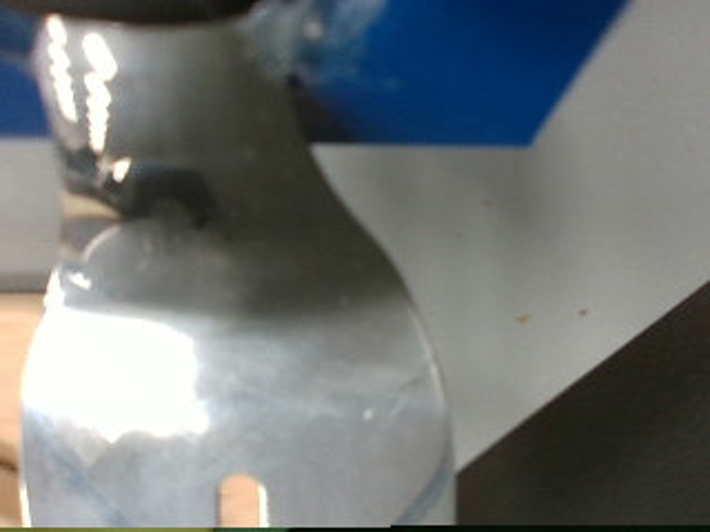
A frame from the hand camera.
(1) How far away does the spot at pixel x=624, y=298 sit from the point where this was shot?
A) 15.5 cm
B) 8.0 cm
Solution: A
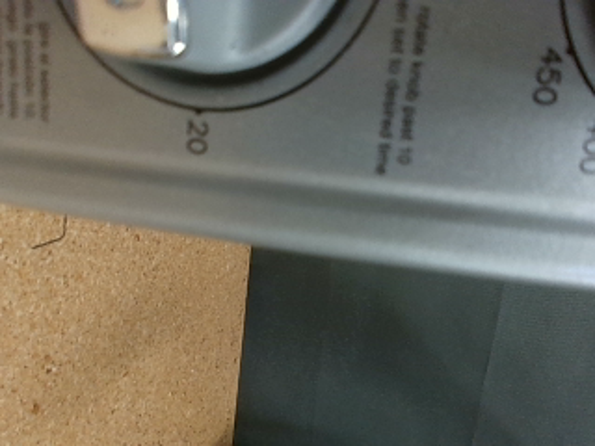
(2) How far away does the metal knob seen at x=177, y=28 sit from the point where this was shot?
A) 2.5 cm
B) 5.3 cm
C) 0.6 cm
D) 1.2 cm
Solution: B
